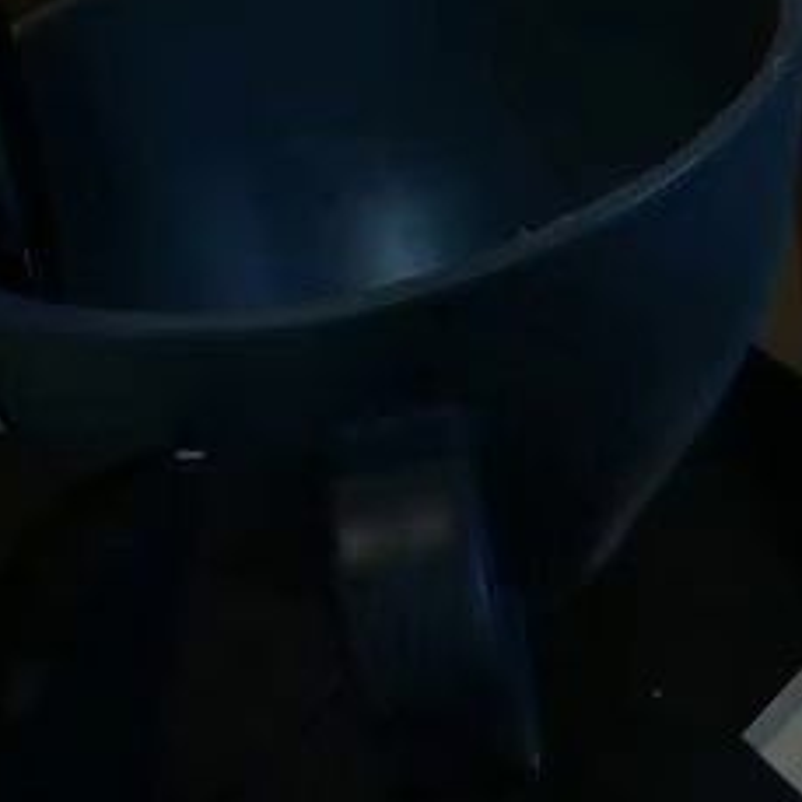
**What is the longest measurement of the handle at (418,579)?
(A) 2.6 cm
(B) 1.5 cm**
A

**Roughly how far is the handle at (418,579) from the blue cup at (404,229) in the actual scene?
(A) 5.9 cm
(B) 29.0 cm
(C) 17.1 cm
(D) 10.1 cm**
D

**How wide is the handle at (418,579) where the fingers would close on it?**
1.1 cm

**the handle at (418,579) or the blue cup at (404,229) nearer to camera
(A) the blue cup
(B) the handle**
B

